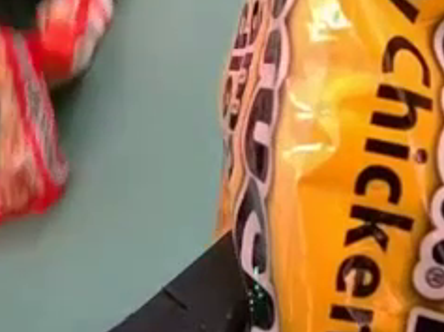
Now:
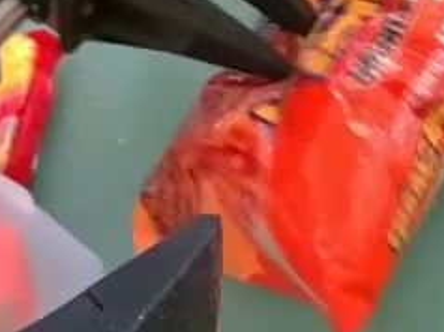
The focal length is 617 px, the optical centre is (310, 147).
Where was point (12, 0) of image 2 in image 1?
moved
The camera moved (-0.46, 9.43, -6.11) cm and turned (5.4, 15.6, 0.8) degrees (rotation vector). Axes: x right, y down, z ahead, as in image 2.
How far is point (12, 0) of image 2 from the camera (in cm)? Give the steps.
Same point in image 1: it moved, so can't triangulate
Depth ≈ 18.4 cm
